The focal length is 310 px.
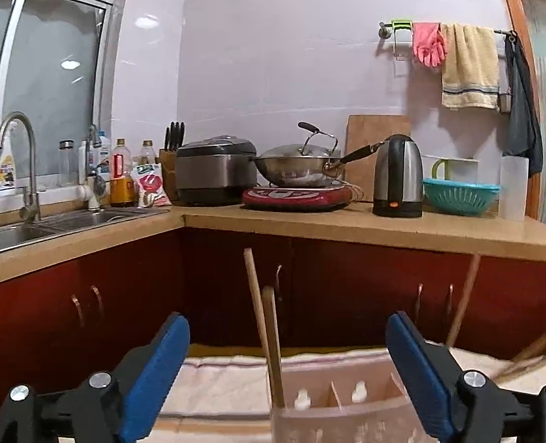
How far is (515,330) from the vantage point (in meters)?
0.545

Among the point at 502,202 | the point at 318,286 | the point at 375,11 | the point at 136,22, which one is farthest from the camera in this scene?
the point at 136,22

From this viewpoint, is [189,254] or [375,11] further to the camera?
[375,11]

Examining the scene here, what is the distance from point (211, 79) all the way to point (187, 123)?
26.9 cm

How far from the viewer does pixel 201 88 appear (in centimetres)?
150.4

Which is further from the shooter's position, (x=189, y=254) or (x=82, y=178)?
(x=82, y=178)

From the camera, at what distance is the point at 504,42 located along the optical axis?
0.816 meters

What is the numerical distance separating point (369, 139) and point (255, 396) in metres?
1.026

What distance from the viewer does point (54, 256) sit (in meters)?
0.525

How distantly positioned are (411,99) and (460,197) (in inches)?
19.14

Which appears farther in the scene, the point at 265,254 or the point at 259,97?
the point at 259,97

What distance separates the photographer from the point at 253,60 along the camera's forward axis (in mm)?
1350

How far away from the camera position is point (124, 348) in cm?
70.0

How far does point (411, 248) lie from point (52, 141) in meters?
1.425

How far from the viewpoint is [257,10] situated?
1298 millimetres

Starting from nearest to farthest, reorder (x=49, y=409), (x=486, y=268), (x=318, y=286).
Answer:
(x=49, y=409) < (x=486, y=268) < (x=318, y=286)

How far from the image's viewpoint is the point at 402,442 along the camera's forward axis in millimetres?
215

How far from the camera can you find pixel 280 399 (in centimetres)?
20.5

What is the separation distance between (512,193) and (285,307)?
0.814 meters

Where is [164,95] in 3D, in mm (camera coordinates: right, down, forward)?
(-587, -677, 1496)

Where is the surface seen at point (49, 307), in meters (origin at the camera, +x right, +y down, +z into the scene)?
(-0.477, 0.173, 0.513)

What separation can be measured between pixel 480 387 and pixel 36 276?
692mm

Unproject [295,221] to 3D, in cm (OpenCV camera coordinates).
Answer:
(5.6, -0.1, 75.7)
